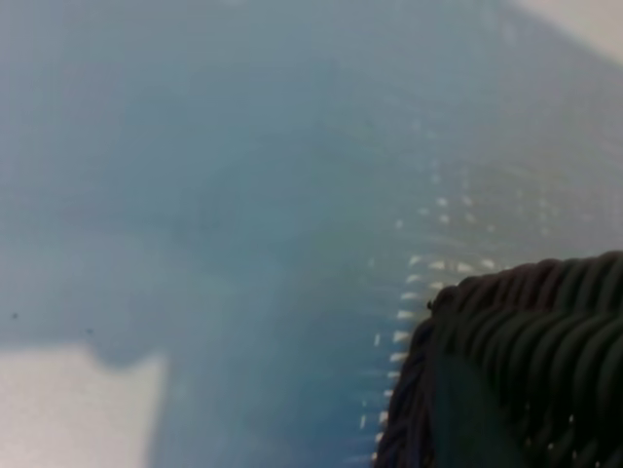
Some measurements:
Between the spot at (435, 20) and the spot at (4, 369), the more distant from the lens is the spot at (435, 20).
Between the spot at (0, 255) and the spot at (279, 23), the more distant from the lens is the spot at (279, 23).
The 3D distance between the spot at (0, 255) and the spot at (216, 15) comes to 0.06m.
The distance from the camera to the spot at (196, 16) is 0.10m.
